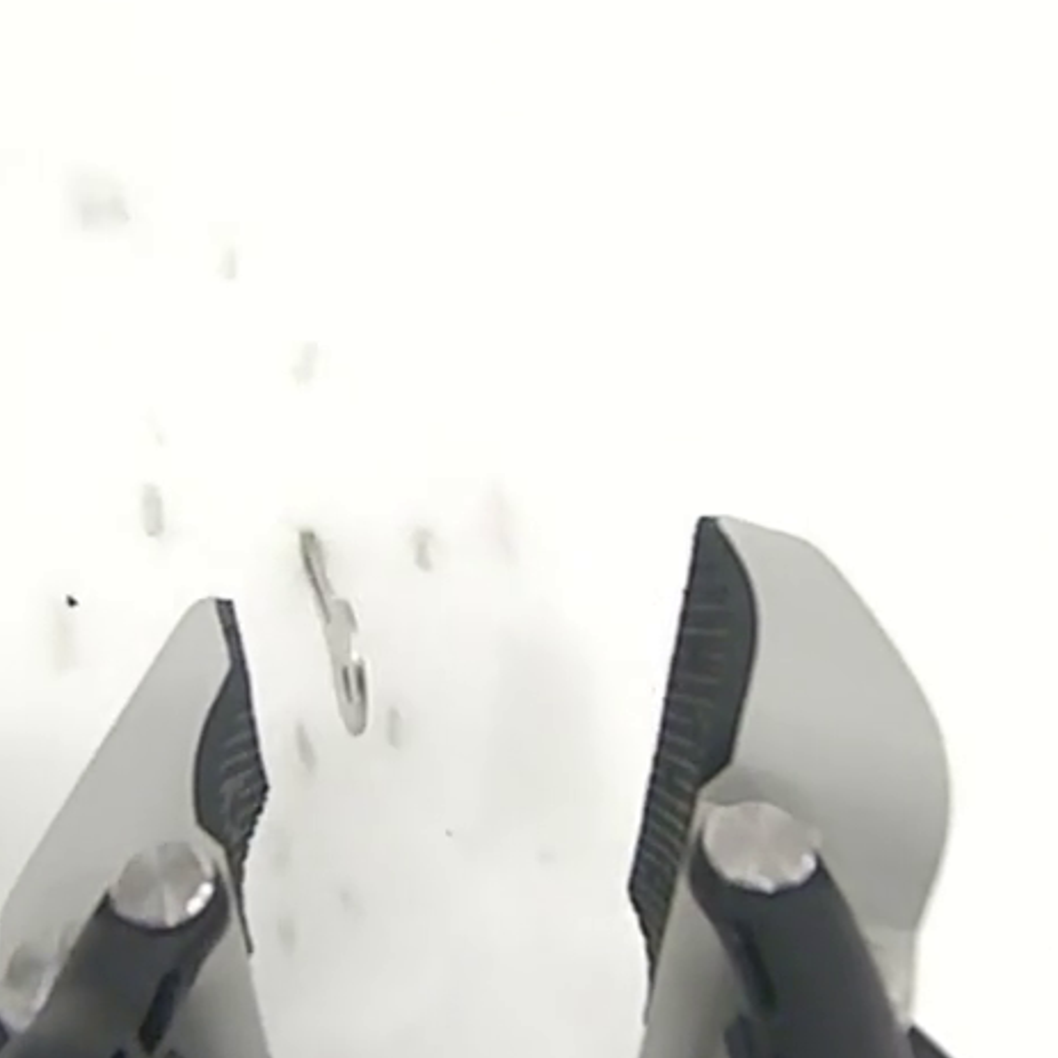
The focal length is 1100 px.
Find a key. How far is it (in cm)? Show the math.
Location: (334, 629)
Endpoints: (312, 529), (365, 732)
Size in the image = √((365 − 312)² + (732 − 529)²) = 210 px
True size ≈ 3.3 cm
Distance = focal length × true size / size in the image = 1100 × 3.3 / 210 = 17.3 cm
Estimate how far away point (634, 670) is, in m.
0.174
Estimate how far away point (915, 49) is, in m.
0.197
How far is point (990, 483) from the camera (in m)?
0.186
